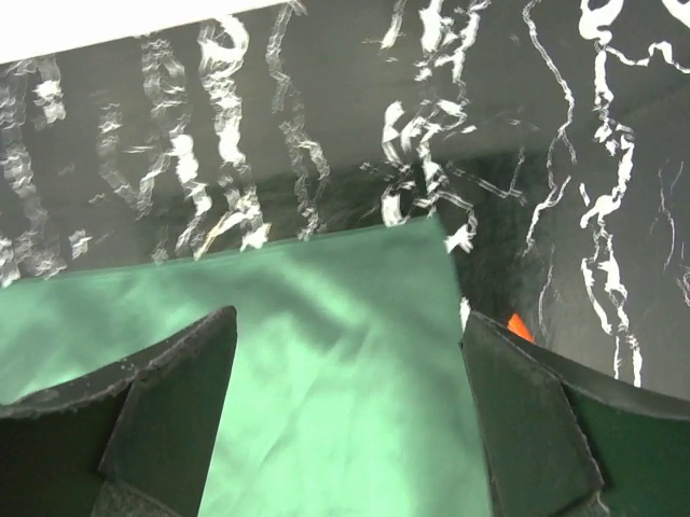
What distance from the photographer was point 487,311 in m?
0.251

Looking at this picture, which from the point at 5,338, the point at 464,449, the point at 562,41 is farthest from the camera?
the point at 5,338

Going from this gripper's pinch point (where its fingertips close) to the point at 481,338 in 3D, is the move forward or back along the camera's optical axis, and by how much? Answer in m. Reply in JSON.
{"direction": "back", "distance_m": 0.024}

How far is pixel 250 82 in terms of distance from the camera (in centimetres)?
26.0

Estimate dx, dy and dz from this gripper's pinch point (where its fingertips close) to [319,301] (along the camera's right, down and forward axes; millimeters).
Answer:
(-17, 5, 120)

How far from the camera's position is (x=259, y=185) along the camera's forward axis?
26.8 cm

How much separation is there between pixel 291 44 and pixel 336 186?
0.090 meters

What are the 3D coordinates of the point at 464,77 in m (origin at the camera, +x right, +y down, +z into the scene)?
(0.065, -0.106, 0.238)

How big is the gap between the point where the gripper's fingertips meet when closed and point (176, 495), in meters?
0.073

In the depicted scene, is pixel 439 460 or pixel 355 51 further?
pixel 439 460

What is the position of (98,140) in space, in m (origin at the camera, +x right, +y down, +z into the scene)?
(-0.171, -0.084, 0.285)

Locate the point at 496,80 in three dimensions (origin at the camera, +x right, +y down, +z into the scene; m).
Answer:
(0.082, -0.103, 0.235)

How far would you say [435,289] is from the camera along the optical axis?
255mm

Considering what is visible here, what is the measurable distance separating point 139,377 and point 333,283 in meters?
0.184

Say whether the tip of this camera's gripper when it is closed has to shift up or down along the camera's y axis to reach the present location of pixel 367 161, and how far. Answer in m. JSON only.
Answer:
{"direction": "up", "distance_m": 0.081}

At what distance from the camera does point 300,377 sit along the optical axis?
27.8 cm

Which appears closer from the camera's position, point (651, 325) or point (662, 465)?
point (662, 465)

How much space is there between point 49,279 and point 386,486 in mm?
281

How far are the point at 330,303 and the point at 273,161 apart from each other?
0.096m

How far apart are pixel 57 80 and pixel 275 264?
198mm

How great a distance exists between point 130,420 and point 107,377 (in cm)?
1.3

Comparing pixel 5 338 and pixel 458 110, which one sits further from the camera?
pixel 5 338

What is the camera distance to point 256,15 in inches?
10.03

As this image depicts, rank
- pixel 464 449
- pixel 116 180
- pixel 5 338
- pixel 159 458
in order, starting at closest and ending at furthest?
1. pixel 159 458
2. pixel 464 449
3. pixel 116 180
4. pixel 5 338

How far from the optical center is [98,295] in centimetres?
29.9

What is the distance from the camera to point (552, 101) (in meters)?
0.231

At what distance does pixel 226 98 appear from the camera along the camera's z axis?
0.265 metres
